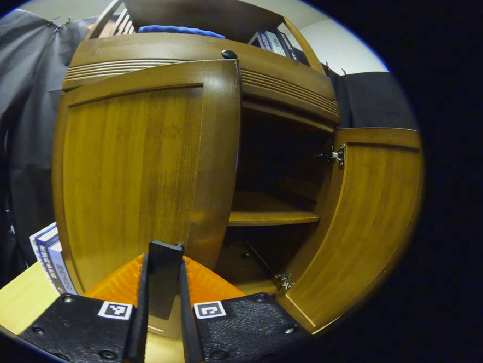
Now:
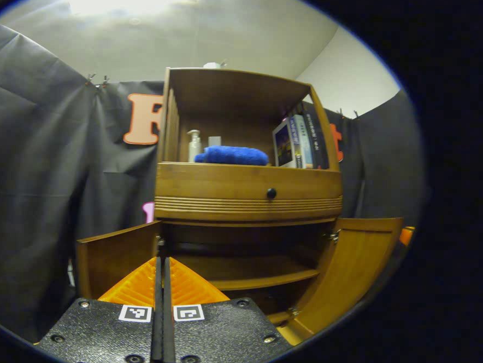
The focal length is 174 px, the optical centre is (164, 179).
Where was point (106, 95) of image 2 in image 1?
[66, 30]
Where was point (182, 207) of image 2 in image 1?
[100, 73]
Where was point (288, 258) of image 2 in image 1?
[268, 195]
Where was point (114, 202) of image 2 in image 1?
[53, 122]
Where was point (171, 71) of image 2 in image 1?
out of view
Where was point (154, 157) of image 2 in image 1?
hidden
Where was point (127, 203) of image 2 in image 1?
hidden
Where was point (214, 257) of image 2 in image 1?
hidden
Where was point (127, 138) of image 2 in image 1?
hidden
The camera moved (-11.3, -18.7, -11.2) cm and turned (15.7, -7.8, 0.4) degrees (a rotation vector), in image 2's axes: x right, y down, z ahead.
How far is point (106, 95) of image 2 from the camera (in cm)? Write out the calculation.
Same point in image 1: (66, 30)
Lens distortion: too large to triangulate
Depth by eye ≈ 87.1 cm
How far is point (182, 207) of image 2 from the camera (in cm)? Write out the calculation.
Same point in image 1: (100, 73)
Lens distortion: too large to triangulate
Depth by eye ≈ 37.4 cm
